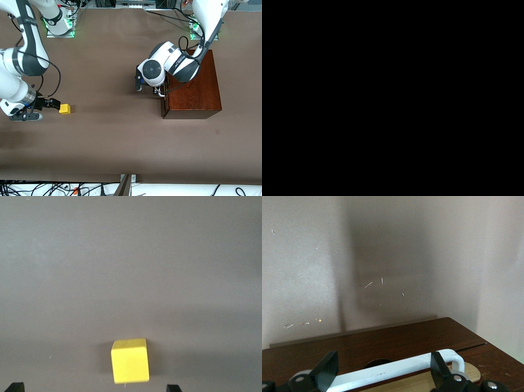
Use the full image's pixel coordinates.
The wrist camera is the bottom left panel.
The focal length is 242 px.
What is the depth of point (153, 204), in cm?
35.3
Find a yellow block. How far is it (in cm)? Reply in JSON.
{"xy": [130, 361], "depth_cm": 33.5}
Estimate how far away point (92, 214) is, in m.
0.364
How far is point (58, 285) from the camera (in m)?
0.383
